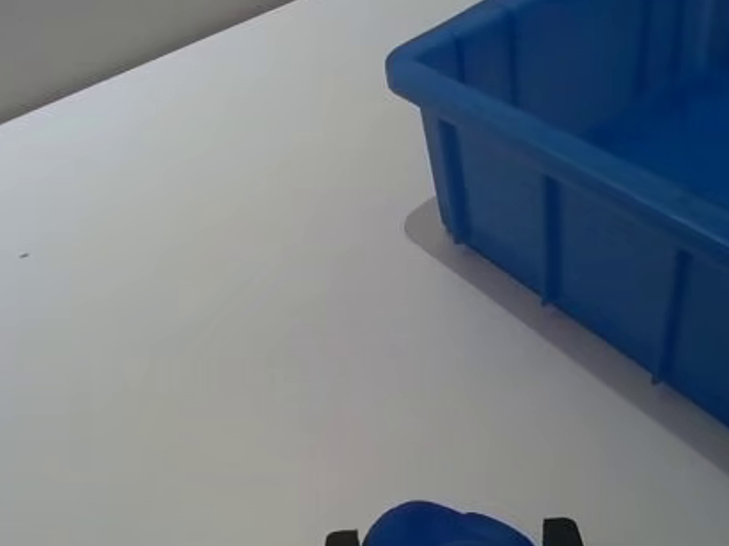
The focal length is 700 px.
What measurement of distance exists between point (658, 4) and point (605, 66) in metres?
0.034

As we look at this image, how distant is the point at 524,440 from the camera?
0.671 feet

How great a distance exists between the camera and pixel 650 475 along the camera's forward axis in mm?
187

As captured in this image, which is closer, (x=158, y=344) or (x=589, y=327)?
(x=589, y=327)

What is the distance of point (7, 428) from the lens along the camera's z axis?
0.251 metres

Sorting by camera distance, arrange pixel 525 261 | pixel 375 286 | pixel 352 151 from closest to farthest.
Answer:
pixel 525 261 < pixel 375 286 < pixel 352 151

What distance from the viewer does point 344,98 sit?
369mm

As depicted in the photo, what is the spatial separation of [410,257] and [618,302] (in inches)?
3.58

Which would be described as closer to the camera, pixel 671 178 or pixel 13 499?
pixel 13 499

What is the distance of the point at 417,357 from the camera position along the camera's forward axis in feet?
0.776

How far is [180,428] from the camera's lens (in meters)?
0.236

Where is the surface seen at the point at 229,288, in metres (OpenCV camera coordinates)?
(-0.053, 0.006, 0.282)

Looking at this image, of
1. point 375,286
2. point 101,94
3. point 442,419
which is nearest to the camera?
point 442,419

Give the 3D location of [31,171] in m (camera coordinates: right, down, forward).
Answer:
(-0.171, -0.052, 0.376)

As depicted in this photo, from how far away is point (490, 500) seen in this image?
19.3cm

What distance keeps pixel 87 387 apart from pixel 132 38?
0.876ft

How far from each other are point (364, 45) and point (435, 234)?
0.173 meters

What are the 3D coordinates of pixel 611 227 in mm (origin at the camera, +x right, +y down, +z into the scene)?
(67, -12, 187)

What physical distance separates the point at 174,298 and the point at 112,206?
0.081 metres

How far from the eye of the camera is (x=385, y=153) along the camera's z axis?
0.327 meters

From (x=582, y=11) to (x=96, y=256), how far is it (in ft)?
0.738

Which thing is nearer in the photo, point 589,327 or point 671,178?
point 589,327

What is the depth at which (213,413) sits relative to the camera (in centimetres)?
23.8
